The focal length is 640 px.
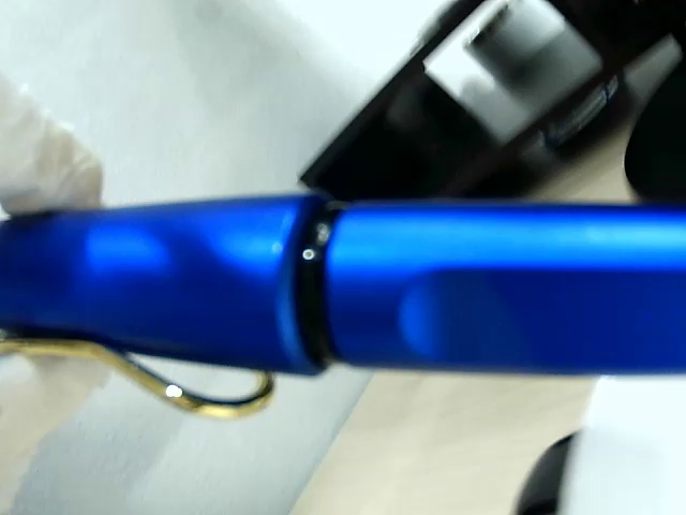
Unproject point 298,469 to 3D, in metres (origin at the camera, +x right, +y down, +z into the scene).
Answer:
(-0.051, 0.137, 0.424)

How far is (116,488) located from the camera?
0.366 meters

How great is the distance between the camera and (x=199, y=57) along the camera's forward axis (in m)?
0.464

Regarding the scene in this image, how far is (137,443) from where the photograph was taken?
1.245ft

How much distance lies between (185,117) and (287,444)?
249 mm

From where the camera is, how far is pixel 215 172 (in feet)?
1.467

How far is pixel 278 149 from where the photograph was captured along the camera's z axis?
1.552 ft

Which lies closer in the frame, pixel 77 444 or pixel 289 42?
pixel 77 444

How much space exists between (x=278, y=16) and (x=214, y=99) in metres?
0.106

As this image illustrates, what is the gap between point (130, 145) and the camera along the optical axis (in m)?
0.423

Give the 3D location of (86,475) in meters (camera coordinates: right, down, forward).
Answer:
(-0.188, 0.133, 0.358)

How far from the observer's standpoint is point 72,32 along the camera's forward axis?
0.420 metres

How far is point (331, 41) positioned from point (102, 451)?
38.0cm

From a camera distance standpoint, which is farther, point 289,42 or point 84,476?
point 289,42

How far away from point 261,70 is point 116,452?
1.024ft

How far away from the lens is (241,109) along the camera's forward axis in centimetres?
46.8

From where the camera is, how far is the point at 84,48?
0.422 m

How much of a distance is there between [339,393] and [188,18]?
1.058ft

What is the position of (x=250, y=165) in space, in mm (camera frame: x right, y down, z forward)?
(-90, -79, 460)

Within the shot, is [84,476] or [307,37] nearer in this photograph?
[84,476]

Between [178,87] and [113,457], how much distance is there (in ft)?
0.905
